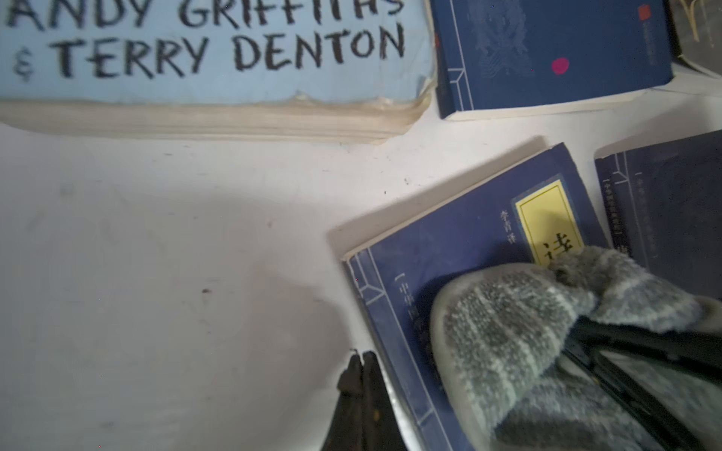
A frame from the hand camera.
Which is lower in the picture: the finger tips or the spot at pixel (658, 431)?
The spot at pixel (658, 431) is lower in the picture.
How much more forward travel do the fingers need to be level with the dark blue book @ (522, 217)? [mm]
About 52 millimetres, forward only.
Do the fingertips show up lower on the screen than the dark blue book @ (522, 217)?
Yes.
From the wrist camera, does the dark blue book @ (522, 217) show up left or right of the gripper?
right
